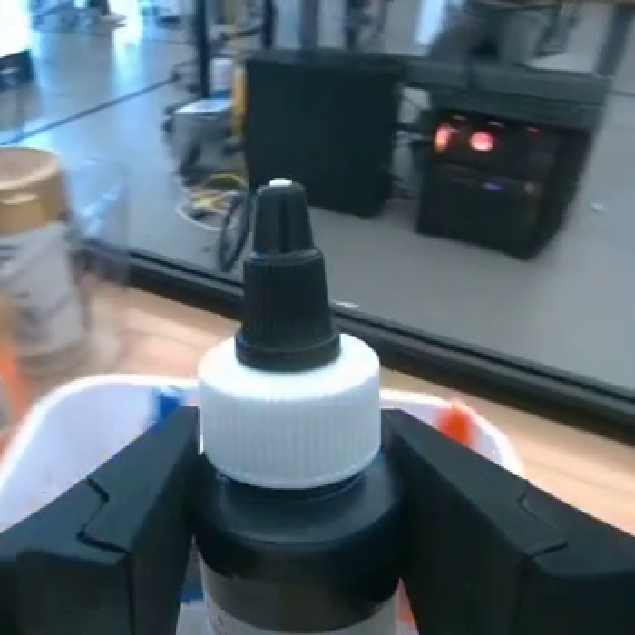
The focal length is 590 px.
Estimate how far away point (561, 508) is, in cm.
6.8
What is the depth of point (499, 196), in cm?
210.7
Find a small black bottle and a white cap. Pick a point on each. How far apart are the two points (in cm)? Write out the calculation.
Small black bottle: at (298, 490), depth ≈ 8.2 cm
White cap: at (291, 423), depth ≈ 7.9 cm
Difference across the image ≈ 1.0 cm
Depth difference = 8.2 - 7.9 = 0.3 cm
Distance = sqrt(difference across the image^2 + depth difference^2) = sqrt(1.0^2 + 0.3^2) = 1.0 cm
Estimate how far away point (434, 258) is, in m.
2.134
